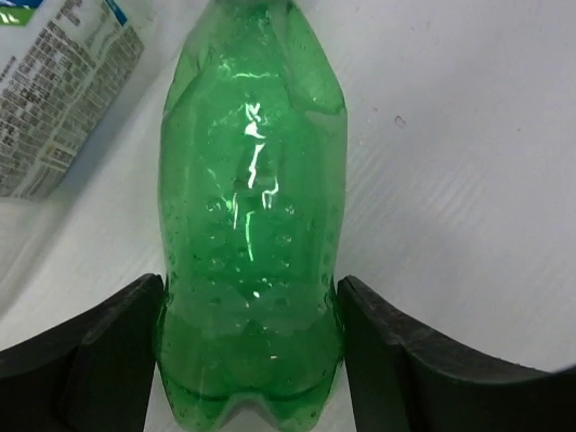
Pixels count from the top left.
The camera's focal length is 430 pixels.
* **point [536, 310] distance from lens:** 17.5cm
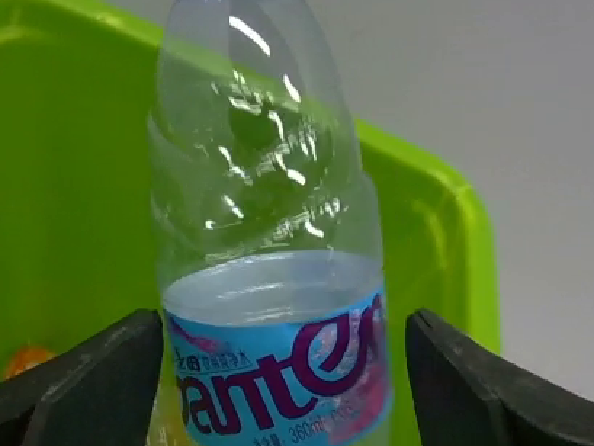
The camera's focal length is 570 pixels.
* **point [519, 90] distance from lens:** 43.2cm
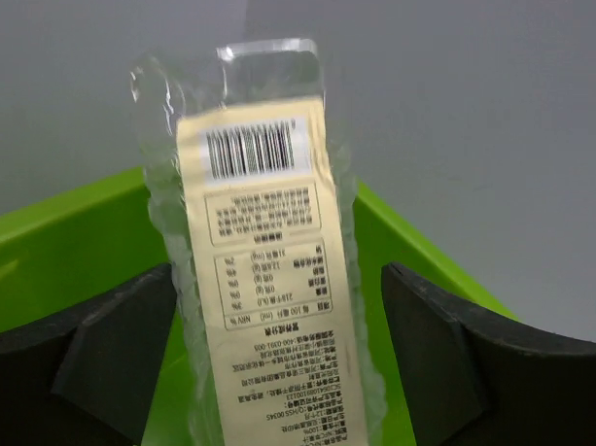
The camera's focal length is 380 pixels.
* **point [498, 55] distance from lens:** 33.3cm
